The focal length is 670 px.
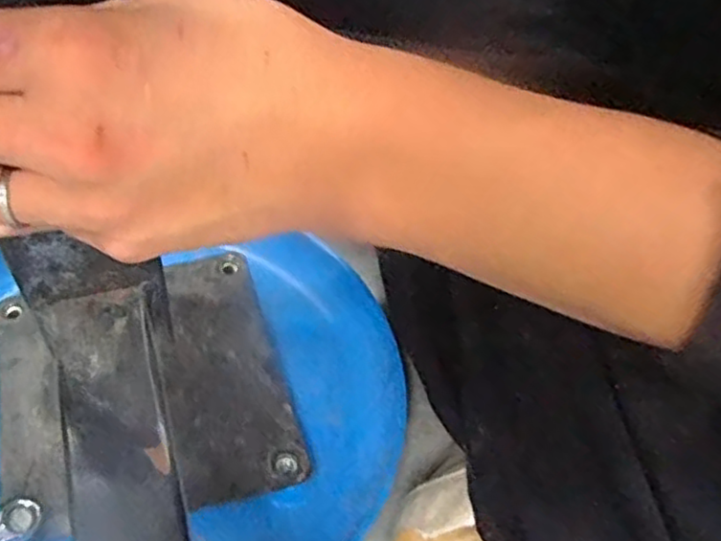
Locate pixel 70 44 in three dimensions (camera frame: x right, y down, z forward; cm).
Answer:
(-7.0, -5.4, 15.5)

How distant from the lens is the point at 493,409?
28.1 cm

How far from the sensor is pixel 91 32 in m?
0.157

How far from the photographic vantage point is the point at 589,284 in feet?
0.624

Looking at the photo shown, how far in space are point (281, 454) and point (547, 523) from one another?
0.157m

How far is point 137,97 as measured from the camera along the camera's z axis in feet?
0.535

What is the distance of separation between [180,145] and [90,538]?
135 mm

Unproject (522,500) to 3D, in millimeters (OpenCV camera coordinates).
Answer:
(54, 81, 246)

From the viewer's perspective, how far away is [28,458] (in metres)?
0.324

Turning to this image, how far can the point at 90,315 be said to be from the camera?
260 millimetres

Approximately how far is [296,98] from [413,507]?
0.622 ft

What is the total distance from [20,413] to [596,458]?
0.283 m

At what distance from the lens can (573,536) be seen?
0.220 meters

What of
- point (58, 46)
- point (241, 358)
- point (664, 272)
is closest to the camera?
point (58, 46)

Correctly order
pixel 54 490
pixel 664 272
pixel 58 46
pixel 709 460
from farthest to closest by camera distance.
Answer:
pixel 54 490 → pixel 709 460 → pixel 664 272 → pixel 58 46

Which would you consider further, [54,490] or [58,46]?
[54,490]

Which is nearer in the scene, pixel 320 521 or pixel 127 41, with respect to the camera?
pixel 127 41

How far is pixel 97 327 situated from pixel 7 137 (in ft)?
0.373

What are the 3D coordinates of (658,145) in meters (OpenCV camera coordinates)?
(0.067, -0.028, 0.180)

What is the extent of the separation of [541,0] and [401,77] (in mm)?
241

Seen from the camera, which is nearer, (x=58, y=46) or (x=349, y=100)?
(x=58, y=46)

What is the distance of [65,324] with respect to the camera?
25.7 cm

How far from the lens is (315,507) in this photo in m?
0.352
